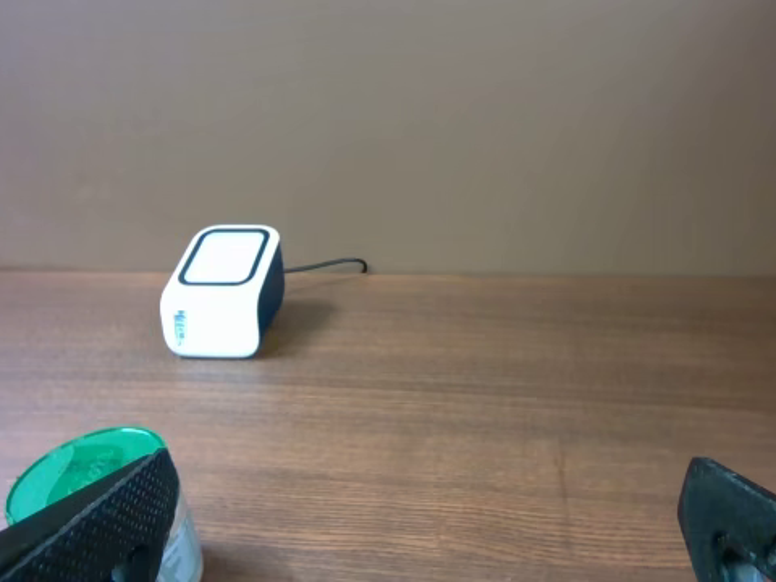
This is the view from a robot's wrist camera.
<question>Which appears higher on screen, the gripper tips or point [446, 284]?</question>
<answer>Point [446, 284].</answer>
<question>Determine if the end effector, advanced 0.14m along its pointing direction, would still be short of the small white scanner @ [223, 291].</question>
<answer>Yes.</answer>
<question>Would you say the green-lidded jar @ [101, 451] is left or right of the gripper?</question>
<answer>Left.</answer>
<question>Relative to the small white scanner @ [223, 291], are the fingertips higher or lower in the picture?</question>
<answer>Lower.</answer>
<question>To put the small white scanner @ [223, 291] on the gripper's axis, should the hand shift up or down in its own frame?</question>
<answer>Down.</answer>
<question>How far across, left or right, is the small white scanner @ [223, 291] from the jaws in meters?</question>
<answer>0.184m left.</answer>
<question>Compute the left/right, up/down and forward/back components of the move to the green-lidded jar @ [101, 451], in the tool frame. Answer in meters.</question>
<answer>0.158m left, 0.104m down, 0.122m forward.</answer>
